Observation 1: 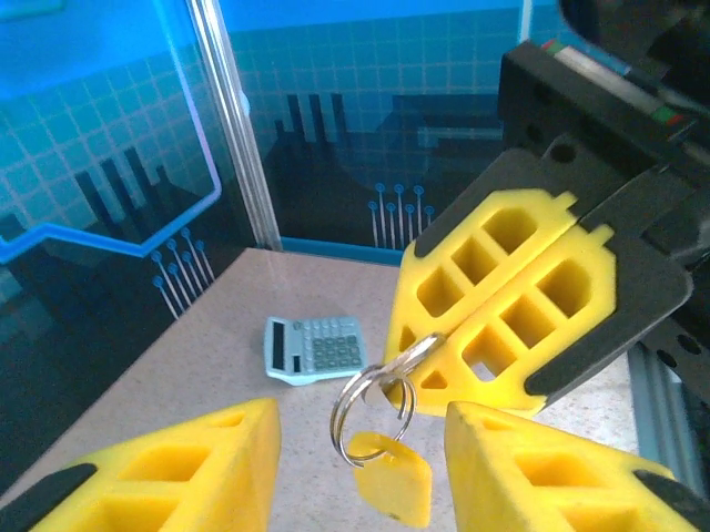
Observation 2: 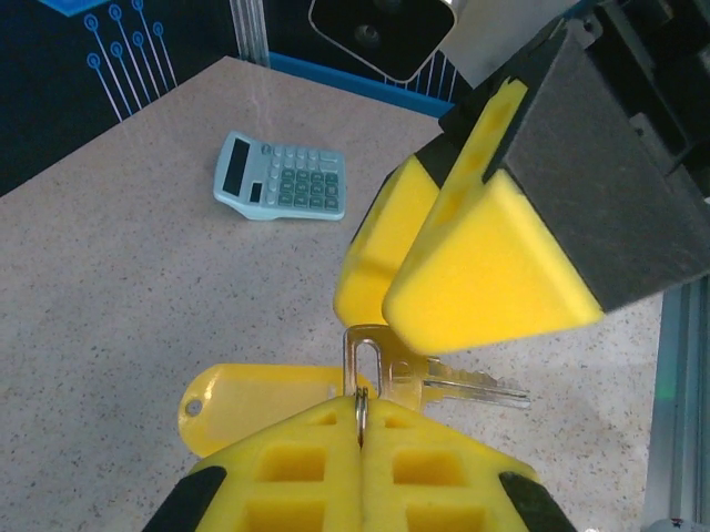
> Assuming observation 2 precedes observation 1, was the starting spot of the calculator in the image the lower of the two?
no
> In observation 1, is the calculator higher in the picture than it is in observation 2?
no
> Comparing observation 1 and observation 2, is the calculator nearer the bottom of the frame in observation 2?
no
